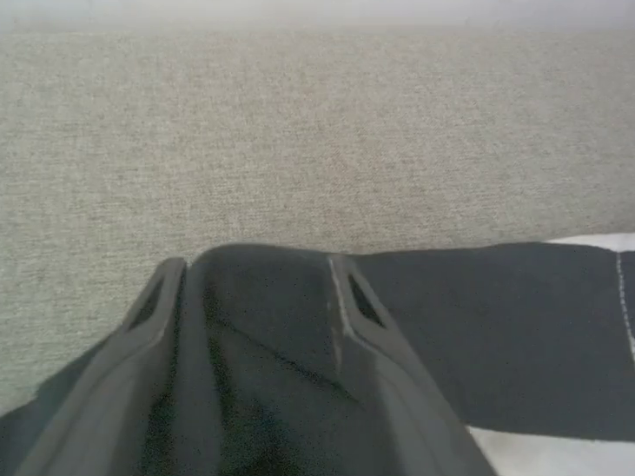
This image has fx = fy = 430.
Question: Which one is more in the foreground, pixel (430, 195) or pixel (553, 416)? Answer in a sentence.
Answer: Pixel (553, 416) is nearer the lens.

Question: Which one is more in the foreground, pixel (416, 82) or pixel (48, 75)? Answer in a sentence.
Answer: Pixel (48, 75) is nearer the lens.

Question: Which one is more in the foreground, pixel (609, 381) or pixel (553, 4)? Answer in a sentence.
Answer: Pixel (609, 381) is nearer the lens.

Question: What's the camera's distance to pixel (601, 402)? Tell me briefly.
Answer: 0.152 meters.

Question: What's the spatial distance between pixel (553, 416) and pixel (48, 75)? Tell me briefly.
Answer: Approximately 0.248 meters.

